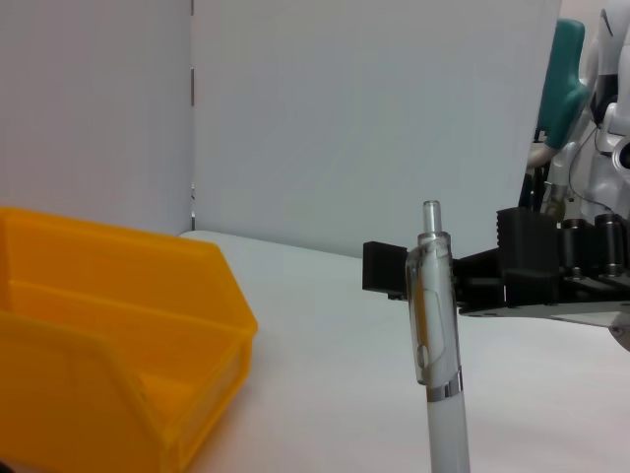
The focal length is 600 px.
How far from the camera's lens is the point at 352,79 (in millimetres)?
677

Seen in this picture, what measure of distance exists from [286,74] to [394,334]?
1.070 feet

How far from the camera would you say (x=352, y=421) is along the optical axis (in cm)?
44.9

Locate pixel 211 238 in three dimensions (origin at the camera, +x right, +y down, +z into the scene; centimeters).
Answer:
(-12.5, 0.0, 77.1)

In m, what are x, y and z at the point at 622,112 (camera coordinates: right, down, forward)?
(0.807, -0.324, 1.557)

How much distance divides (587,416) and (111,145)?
0.492 metres

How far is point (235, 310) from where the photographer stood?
0.442 meters

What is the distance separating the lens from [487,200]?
0.683 meters

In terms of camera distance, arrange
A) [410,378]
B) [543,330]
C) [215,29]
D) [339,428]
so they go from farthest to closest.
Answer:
[215,29] > [543,330] > [410,378] > [339,428]

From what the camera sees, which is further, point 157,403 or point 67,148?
point 67,148

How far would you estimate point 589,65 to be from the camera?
1924 millimetres

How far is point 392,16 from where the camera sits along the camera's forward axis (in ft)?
2.113

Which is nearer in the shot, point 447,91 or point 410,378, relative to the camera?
point 410,378

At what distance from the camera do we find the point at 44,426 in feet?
1.168

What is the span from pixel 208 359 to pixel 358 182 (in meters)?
0.336

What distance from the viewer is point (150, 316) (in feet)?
1.511

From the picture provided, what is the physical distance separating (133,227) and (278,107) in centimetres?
21.8

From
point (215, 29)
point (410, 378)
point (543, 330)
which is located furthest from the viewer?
point (215, 29)

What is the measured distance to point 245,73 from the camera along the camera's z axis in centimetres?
71.0

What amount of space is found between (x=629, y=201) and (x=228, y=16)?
51.94 inches

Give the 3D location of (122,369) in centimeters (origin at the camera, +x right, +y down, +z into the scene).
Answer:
(-9.8, 6.9, 31.9)

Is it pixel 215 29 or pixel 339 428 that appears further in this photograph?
pixel 215 29

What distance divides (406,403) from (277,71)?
1.346 feet
